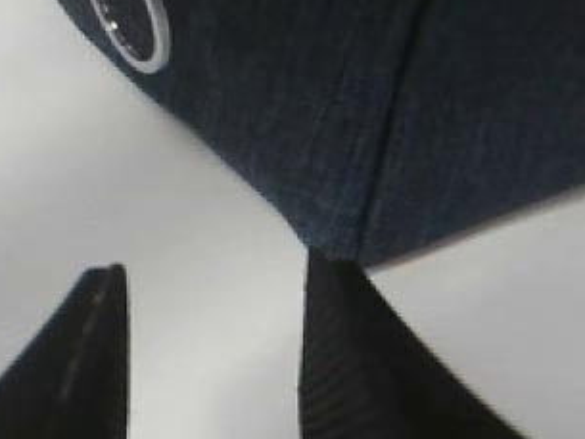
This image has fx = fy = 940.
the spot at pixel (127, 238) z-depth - 225 mm
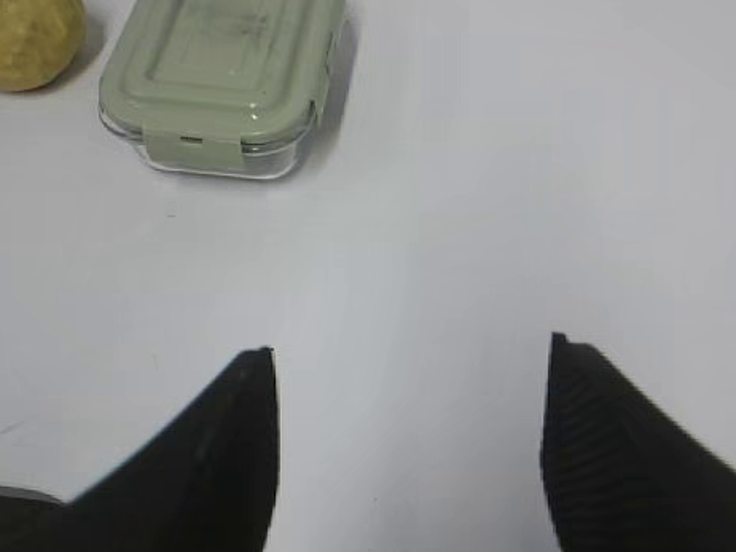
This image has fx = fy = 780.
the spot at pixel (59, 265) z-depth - 389 mm
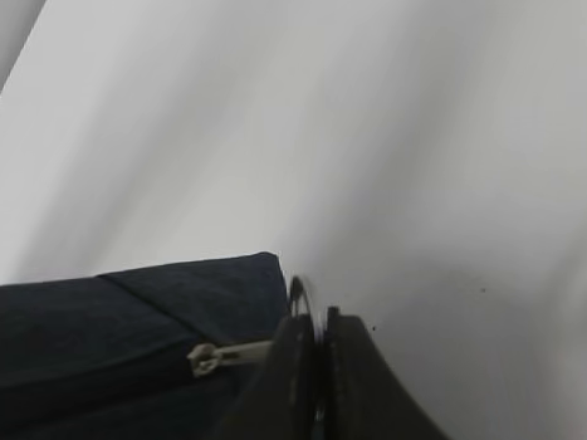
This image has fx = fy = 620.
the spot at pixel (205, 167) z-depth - 378 mm
